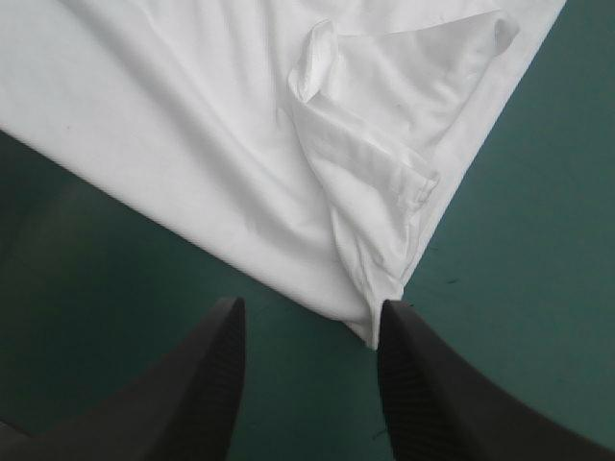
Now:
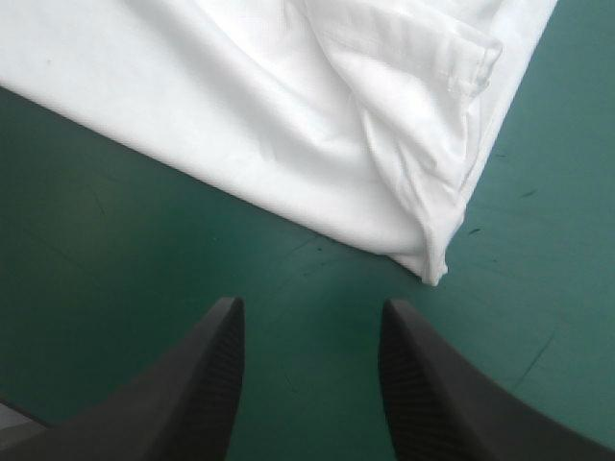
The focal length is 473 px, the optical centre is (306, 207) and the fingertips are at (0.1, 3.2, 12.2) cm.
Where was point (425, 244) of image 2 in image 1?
[370, 318]
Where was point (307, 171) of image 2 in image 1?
[283, 247]
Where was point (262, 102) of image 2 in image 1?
[253, 189]
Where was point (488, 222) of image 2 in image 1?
[420, 300]
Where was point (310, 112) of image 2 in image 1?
[290, 200]
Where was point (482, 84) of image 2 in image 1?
[422, 203]
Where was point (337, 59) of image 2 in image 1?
[316, 163]
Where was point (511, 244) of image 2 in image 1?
[436, 319]
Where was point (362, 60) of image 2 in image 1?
[335, 168]
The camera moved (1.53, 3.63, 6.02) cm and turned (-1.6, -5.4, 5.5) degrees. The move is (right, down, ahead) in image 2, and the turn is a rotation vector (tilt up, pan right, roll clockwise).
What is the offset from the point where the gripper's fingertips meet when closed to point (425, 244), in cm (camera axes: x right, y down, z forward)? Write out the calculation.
Match in image 1: (370, 318)
Lens distortion: small
Corrected for the turn = (370, 318) rotated by (1.6, 5.4, -5.5) degrees = (425, 297)
Disparity in y = 297 - 244 = 53 px
Pixels from centre = 297 - 207 = 90 px
Depth = (focal length * move down - pixels from centre * move ahead) / disparity = (473 * 3.63 - 90 * 6.02) / 53 = (1716.99 - 541.8) / 53 = 1175.19 / 53 = 22.2 cm
Right of the camera = (x - centre x) * depth / focal length = (425 - 306) * 22.2 / 473 = 5.6 cm
Down from the camera = (y - centre y) * depth / focal length = (244 - 207) * 22.2 / 473 = 1.7 cm
Offset = (right, down, depth) - fingertips = (5.6, 1.7, 22.2) - (0.1, 3.2, 12.2) = (5.5, -1.5, 10.0) cm
Between the fingers? no
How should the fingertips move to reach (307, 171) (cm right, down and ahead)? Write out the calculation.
Match in image 1: (283, 247)
Lens distortion: small
Corrected for the turn = (283, 247) rotated by (1.6, 5.4, -5.5) degrees = (331, 234)
Disparity in y = 234 - 171 = 63 px
Pixels from centre = 234 - 207 = 27 px
Depth = (focal length * move down - pixels from centre * move ahead) / disparity = (473 * 3.63 - 27 * 6.02) / 63 = (1716.99 - 162.54) / 63 = 1554.45 / 63 = 24.7 cm
Right of the camera = (x - centre x) * depth / focal length = (307 - 306) * 24.7 / 473 = 0.1 cm
Down from the camera = (y - centre y) * depth / focal length = (171 - 207) * 24.7 / 473 = -1.9 cm
Offset = (right, down, depth) - fingertips = (0.1, -1.9, 24.7) - (0.1, 3.2, 12.2) = (0.0, -5.1, 12.5) cm
Between the fingers? no
